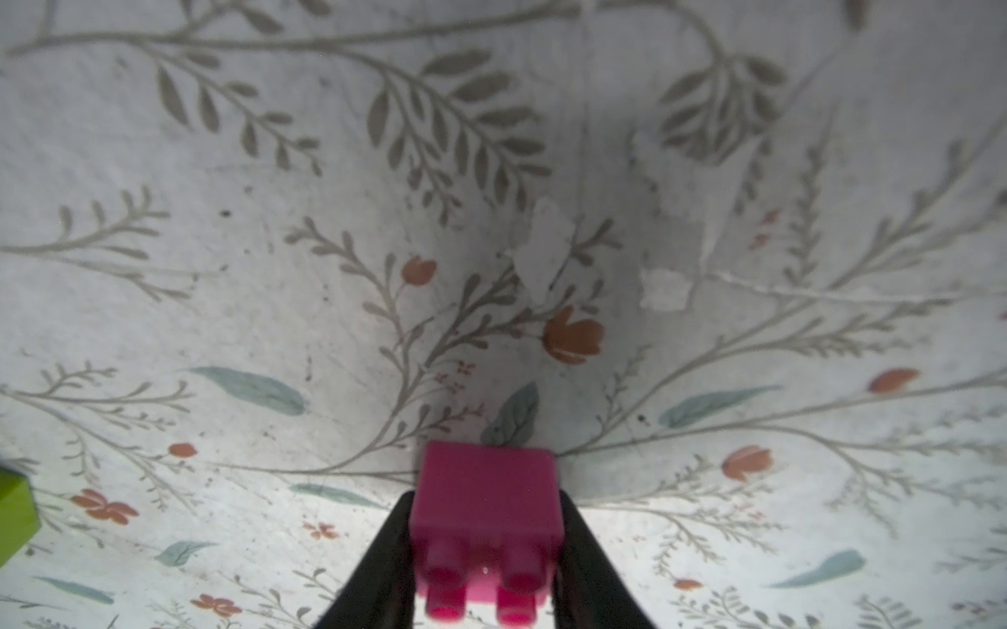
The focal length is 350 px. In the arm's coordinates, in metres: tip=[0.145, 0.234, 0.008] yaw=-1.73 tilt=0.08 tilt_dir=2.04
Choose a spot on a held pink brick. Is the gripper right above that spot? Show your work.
Held pink brick: pixel (486, 493)
Going straight down, the gripper lands at: (491, 509)
Error right in the image ≈ 0.000 m
Error up in the image ≈ 0.019 m
Image right, in the arm's axes = (cos(yaw), sin(yaw)) = (cos(-1.73), sin(-1.73)) = (-0.159, -0.987)
Image up, in the arm's axes = (-sin(yaw), cos(yaw)) = (0.987, -0.159)
Move = error right × image right + error up × image up = 0.000 × (-0.159, -0.987) + 0.019 × (0.987, -0.159) = (0.019, -0.003) m
Goal = tip + move = (0.145, 0.234) + (0.019, -0.003) = (0.164, 0.231) m
Length of the move = √(0.019² + (-0.003)²) = 0.019 m
Lined up (within 0.02 m)? 0.019 < 0.02, so yes
